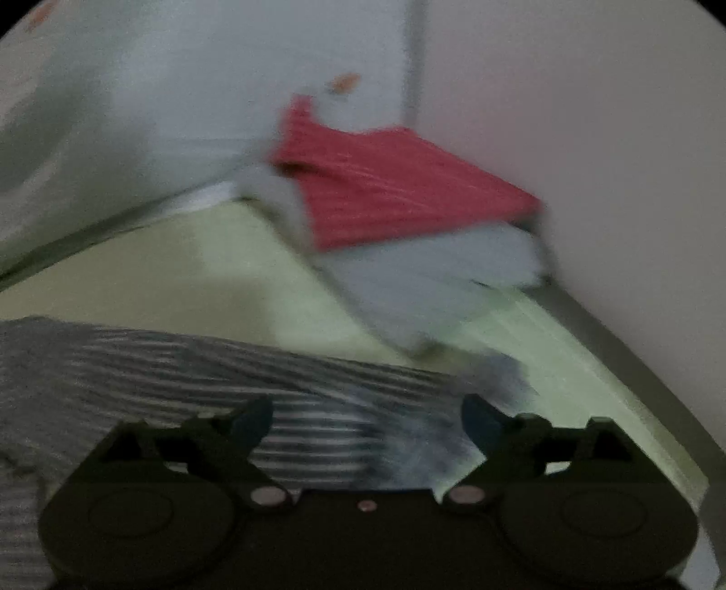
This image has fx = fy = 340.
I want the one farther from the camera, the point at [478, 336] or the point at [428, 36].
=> the point at [428, 36]
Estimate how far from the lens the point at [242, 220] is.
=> 38.1 cm
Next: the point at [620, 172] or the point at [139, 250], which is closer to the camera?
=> the point at [620, 172]
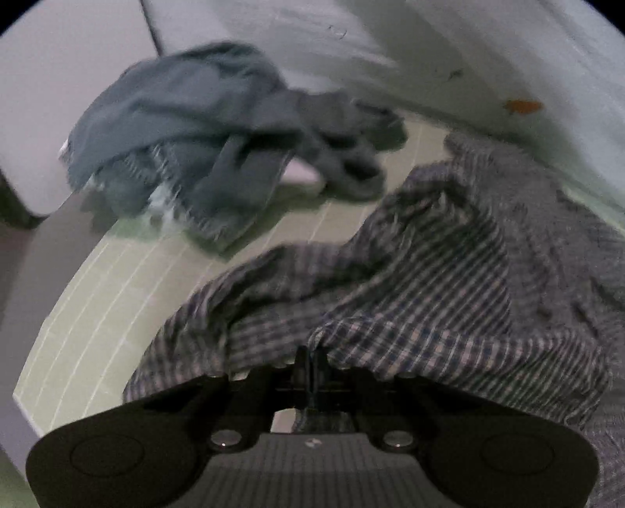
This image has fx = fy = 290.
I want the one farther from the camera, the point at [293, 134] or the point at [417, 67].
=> the point at [417, 67]
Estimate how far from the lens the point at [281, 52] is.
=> 41.7 cm
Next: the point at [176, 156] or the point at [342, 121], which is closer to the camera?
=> the point at [176, 156]
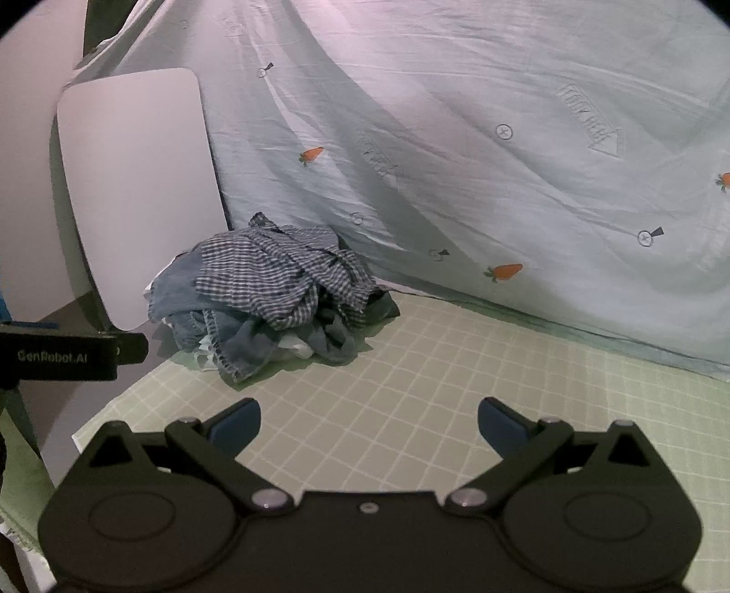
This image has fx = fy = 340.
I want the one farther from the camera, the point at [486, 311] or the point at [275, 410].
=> the point at [486, 311]
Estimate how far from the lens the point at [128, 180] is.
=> 55.7 cm
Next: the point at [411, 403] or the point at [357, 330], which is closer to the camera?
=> the point at [411, 403]
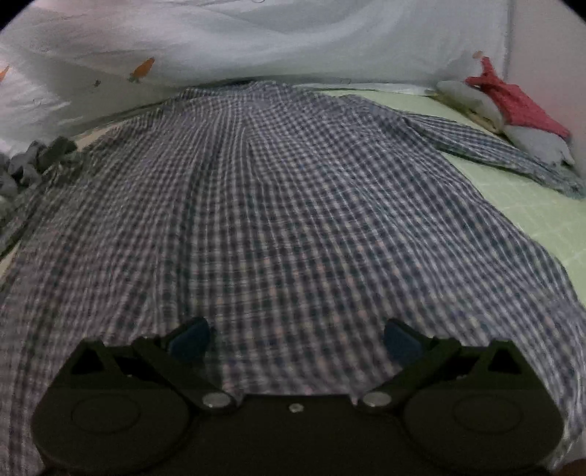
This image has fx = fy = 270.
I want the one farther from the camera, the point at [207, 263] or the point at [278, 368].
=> the point at [207, 263]
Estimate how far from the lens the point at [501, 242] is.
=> 17.4 cm
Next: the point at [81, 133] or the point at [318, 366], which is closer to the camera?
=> the point at [318, 366]
